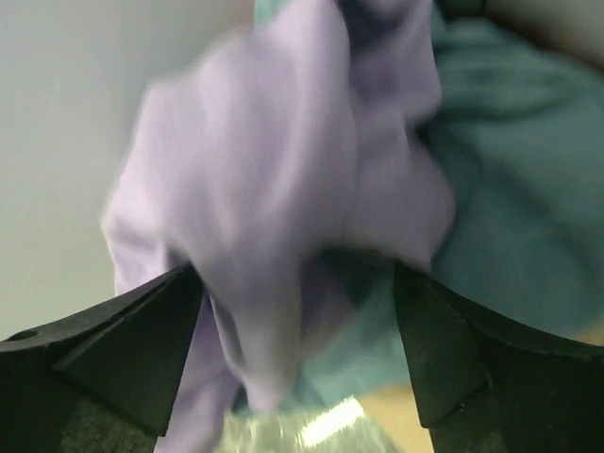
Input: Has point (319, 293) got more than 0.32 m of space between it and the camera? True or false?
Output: False
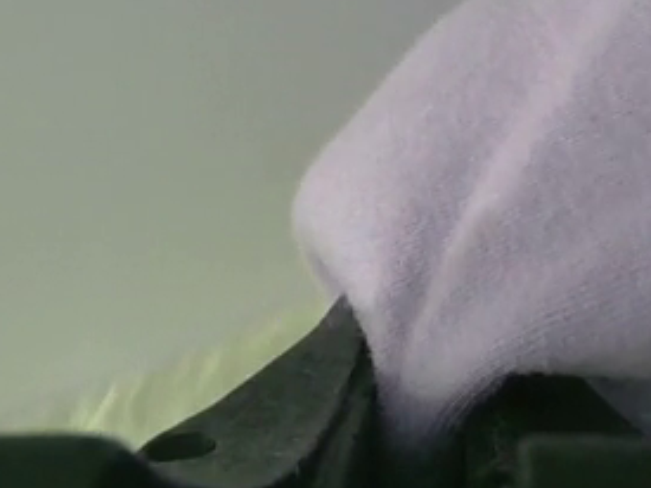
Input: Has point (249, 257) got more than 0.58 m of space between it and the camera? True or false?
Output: False
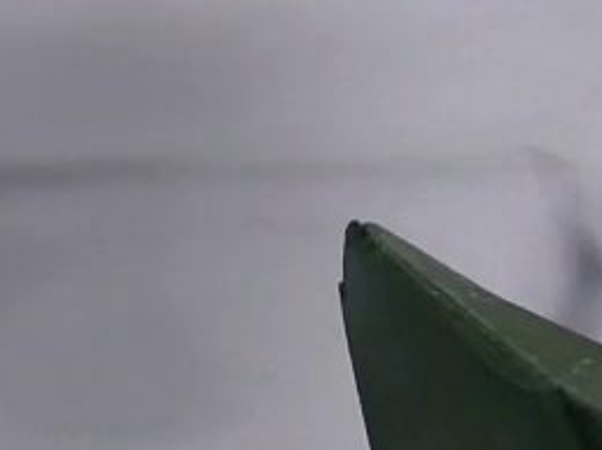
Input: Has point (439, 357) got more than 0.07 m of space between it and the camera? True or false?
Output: True
